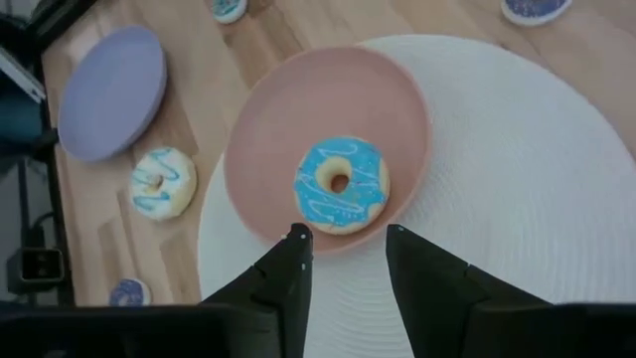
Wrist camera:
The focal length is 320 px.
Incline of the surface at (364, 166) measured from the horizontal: 1 deg
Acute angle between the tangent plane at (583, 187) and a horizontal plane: 0 deg
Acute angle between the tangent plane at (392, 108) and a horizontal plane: 23 deg
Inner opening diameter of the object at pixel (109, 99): 18.1 cm
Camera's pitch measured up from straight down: 27 deg
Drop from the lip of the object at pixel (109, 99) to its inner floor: 1.6 cm
